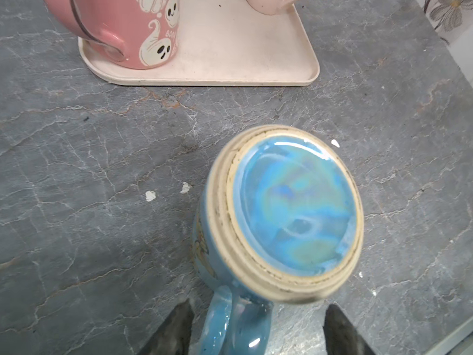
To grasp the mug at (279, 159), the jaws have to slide right.
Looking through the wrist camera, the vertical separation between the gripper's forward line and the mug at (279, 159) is 1.9 in up.
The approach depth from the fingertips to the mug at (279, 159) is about 1.5 in.
